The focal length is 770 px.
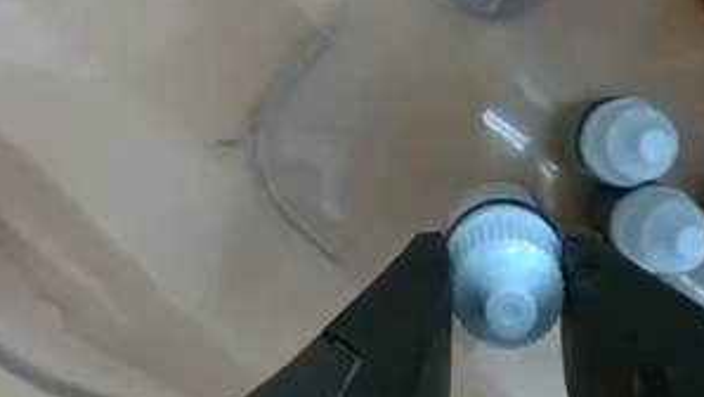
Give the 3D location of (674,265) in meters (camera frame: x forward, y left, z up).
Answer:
(0.150, -0.066, -0.014)

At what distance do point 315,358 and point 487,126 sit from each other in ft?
0.416

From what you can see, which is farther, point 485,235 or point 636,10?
point 636,10

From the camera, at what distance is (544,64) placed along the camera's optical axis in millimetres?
185

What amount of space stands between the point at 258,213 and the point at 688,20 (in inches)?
4.64

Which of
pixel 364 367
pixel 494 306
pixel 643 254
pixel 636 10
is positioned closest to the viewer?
pixel 364 367

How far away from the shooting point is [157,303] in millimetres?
198

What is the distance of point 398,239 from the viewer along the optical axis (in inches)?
7.55

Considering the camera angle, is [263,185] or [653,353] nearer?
[653,353]

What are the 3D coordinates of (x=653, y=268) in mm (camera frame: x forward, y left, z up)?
(153, -62, -14)

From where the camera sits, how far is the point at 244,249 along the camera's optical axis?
195 millimetres

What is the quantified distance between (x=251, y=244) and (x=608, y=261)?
0.115 m

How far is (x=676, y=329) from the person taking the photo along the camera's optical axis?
75 millimetres

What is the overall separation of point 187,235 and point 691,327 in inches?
5.57

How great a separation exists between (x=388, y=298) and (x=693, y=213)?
0.092 m

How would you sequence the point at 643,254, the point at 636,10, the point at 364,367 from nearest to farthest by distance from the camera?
the point at 364,367
the point at 643,254
the point at 636,10

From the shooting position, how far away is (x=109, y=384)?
0.200 meters

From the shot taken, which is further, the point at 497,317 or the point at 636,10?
the point at 636,10

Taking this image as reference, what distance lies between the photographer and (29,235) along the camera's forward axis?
198mm

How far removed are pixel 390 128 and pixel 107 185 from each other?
0.071m

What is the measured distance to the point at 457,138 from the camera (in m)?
0.188

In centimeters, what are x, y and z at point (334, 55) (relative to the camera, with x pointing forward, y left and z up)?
(18.9, 0.4, 3.5)

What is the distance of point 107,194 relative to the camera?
196 millimetres
